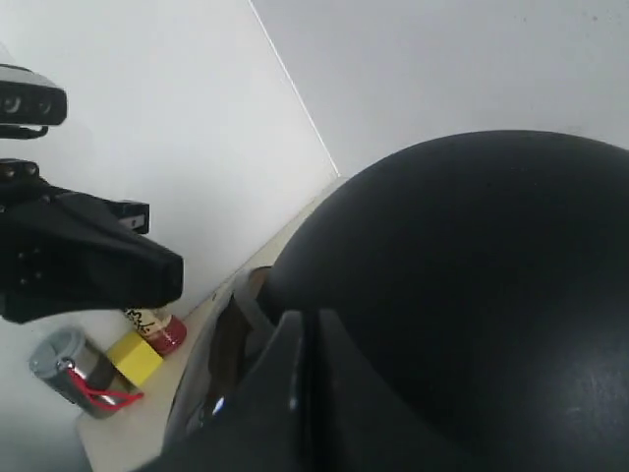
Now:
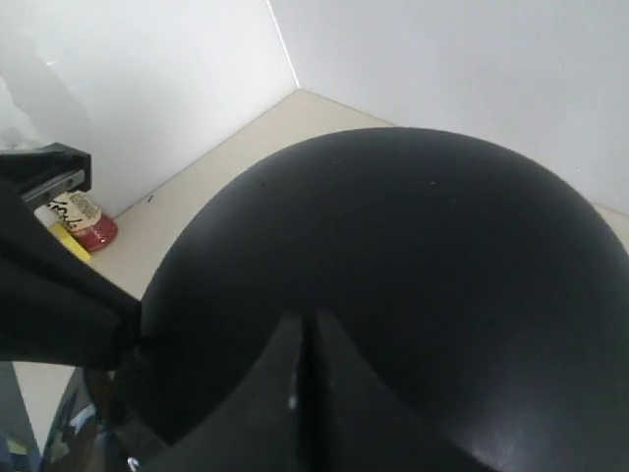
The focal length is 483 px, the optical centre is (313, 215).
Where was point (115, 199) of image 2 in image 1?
[184, 300]
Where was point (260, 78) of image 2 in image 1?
[302, 175]
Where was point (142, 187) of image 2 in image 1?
[205, 287]
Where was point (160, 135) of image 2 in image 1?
[219, 236]
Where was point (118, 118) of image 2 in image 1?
[183, 224]
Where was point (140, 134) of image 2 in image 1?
[201, 237]
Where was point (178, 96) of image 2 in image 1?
[232, 200]
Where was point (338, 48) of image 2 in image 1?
[370, 136]
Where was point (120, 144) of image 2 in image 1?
[185, 248]
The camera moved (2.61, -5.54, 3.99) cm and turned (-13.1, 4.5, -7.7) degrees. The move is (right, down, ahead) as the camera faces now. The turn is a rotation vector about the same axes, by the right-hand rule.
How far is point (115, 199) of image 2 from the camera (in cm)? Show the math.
Same point in image 1: (184, 300)
Lens distortion: small
Without the rotation = (184, 300) rotated by (13.1, -4.5, 7.7) degrees = (141, 169)
Shift in y = 169 - 199 = -30 px
Pixels from centre = 169 - 215 = -46 px
Depth = (focal length * move down - pixels from centre * move ahead) / shift = (483 * (-5.54) - (-46) * 3.99) / (-30) = (-2675.82 - (-183.54)) / (-30) = -2492.28 / (-30) = 83.1 cm
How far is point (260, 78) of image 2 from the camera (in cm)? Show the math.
Same point in image 1: (302, 175)
Lens distortion: small
Without the rotation = (302, 175) rotated by (13.1, -4.5, 7.7) degrees = (276, 56)
Shift in y = 56 - 78 = -22 px
Pixels from centre = 56 - 215 = -159 px
Depth = (focal length * move down - pixels from centre * move ahead) / shift = (483 * (-5.54) - (-159) * 3.99) / (-22) = (-2675.82 - (-634.41)) / (-22) = -2041.41 / (-22) = 92.8 cm
